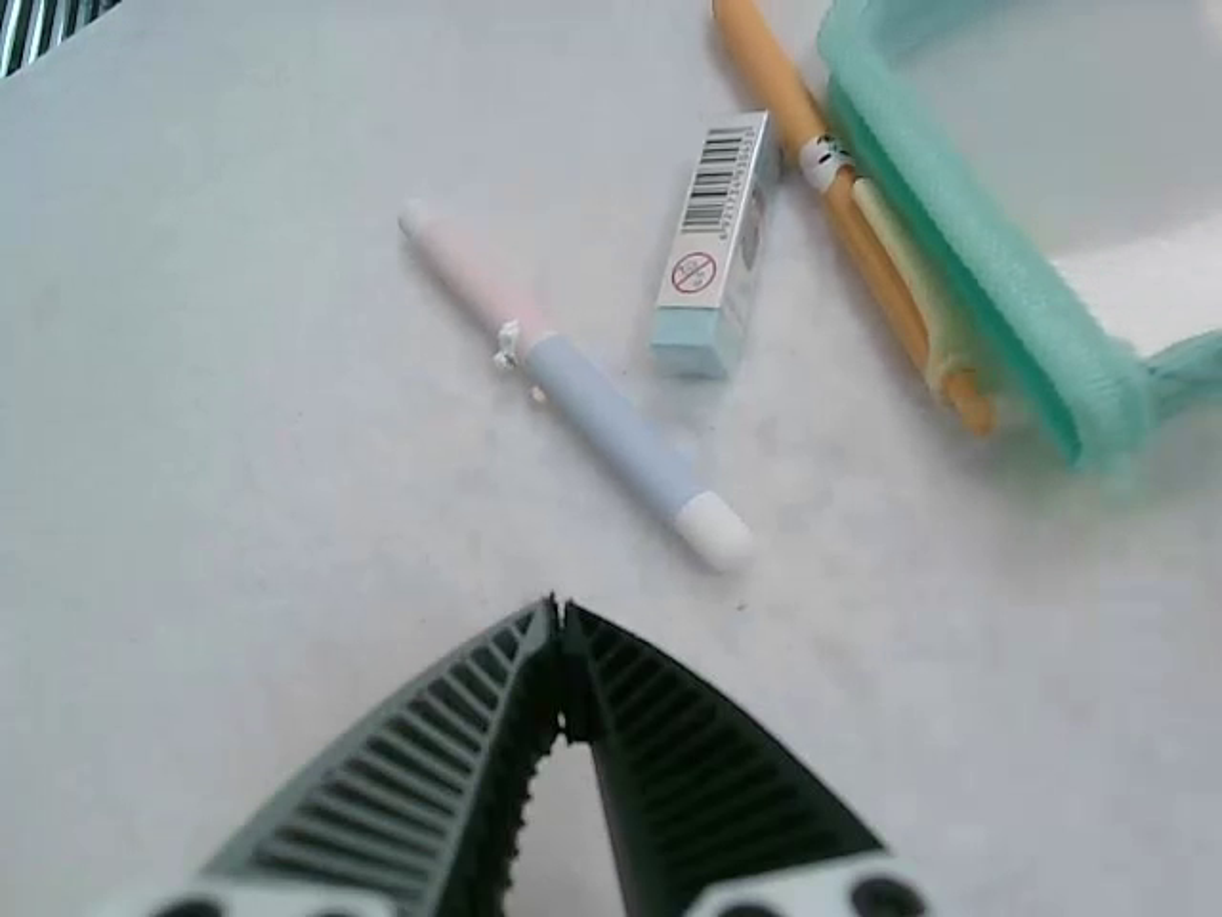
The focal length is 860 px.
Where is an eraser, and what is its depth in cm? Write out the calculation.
Location: (711, 251)
Opposite edges: (690, 372), (737, 116)
Apparent size = √((737 − 690)² + (372 − 116)²) = 260 px
Real size ≈ 6.3 cm
Distance from the camera = focal length × real size / apparent size = 860 × 6.3 / 260 = 20.8 cm
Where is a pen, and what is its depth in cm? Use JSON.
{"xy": [575, 392], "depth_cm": 19.5}
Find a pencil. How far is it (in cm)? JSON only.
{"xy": [850, 213], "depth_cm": 19.0}
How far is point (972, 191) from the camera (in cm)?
16.6
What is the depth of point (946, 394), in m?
0.170
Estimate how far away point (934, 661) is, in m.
0.159
